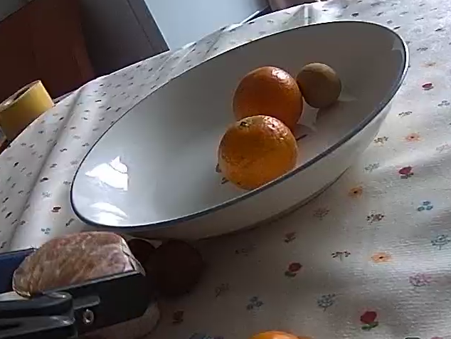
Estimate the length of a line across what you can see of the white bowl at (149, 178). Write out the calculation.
Actual size ≈ 18.5 cm
Opposite edges: (81, 219), (406, 56)
Size in pixels = √((406 - 81)² + (219 - 56)²) = 364 px
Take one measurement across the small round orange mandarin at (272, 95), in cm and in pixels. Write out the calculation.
Actual size ≈ 4.0 cm
Opposite edges: (235, 89), (303, 101)
Size in pixels = √((303 - 235)² + (101 - 89)²) = 69 px
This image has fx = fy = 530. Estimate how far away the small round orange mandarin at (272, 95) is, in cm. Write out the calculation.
Depth = focal length · actual size / size in pixels = 530 · 4.0 / 69 = 30.7 cm
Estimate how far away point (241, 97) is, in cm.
30.0
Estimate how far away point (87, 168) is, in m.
0.31
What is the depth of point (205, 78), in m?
0.37
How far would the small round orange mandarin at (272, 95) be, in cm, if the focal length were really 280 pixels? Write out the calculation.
Depth = focal length · actual size / size in pixels = 280 · 4.0 / 69 = 16.2 cm
